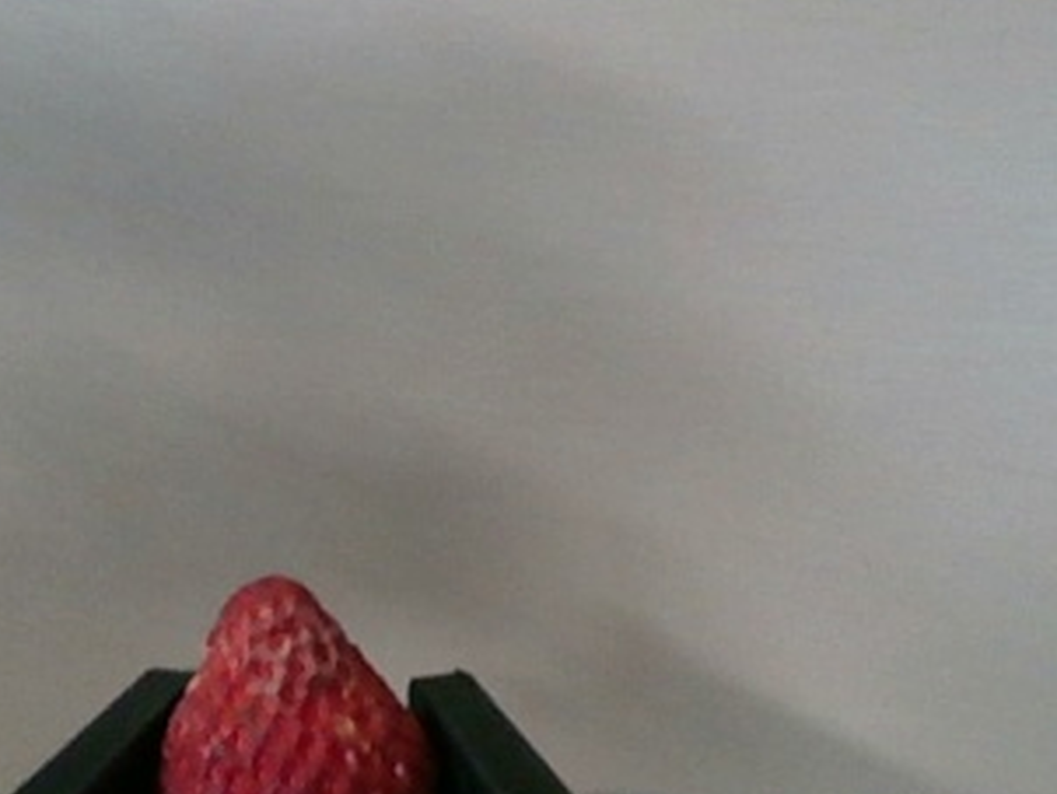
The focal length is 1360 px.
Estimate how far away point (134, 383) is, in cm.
22.9
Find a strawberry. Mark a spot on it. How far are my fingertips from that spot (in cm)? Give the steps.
Where the fingertips would meet: pixel (311, 725), depth ~ 16.4 cm
Strawberry: pixel (292, 774), depth ~ 12.7 cm
Ahead = object depth - fingertip depth = 12.7 - 16.4 = -3.7 cm
Right of the fingertips ~ 0.1 cm
Down from the fingertips ~ -0.9 cm
Distance = sqrt(ahead**2 + right**2 + down**2) = sqrt((-3.7)**2 + 0.1**2 + (-0.9)**2) = 3.8 cm
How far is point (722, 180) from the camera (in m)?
0.204
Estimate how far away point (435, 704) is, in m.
0.144
